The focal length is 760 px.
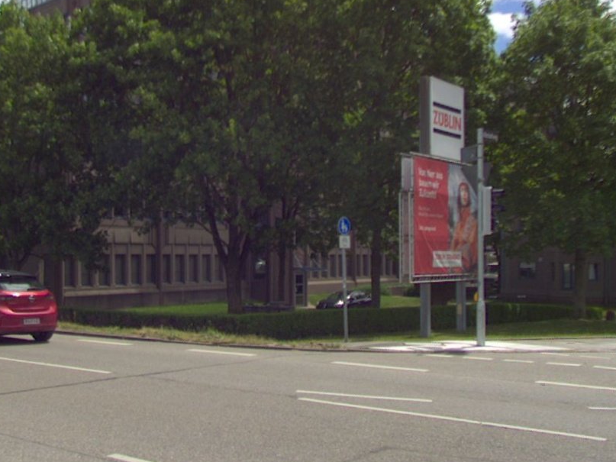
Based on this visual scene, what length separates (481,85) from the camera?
2854cm

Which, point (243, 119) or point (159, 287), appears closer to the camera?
point (243, 119)

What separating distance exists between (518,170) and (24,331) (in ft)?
60.5

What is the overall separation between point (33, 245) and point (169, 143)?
765 centimetres

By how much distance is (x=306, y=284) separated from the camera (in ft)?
170

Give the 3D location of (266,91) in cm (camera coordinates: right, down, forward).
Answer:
(-138, -431, 2437)

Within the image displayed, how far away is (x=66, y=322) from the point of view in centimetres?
1370

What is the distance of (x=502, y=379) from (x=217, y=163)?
541 inches

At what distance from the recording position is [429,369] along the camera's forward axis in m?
11.7

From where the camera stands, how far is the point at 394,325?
22542mm

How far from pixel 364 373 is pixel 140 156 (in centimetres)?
1678

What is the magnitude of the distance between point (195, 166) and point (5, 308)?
10.3 m

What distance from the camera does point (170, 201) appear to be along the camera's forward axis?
24.3 metres

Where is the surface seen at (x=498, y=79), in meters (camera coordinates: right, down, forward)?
(6.54, -5.18, 28.58)

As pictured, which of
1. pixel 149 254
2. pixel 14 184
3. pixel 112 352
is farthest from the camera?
pixel 149 254

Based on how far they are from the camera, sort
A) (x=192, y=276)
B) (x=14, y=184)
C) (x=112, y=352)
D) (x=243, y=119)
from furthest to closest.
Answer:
1. (x=192, y=276)
2. (x=14, y=184)
3. (x=243, y=119)
4. (x=112, y=352)

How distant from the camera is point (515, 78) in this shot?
29139 mm

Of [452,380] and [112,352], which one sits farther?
[112,352]

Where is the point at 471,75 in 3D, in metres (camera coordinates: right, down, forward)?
(5.14, -4.85, 26.02)

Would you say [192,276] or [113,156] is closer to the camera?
[113,156]

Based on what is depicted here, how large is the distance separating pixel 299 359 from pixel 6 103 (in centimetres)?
1694

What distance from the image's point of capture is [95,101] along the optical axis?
3070 cm

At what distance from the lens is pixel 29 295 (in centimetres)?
1332
